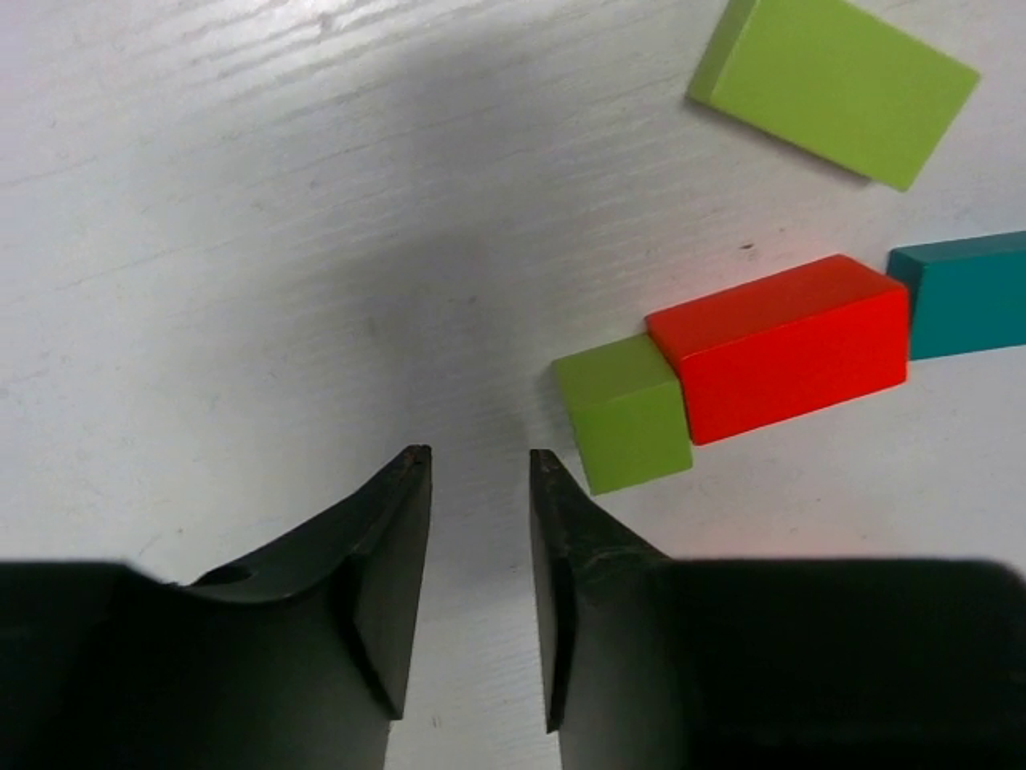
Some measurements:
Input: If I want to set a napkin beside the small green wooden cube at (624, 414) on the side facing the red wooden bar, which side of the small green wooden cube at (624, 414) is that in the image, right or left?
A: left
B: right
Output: B
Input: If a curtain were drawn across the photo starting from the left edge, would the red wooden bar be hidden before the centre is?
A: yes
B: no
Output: B
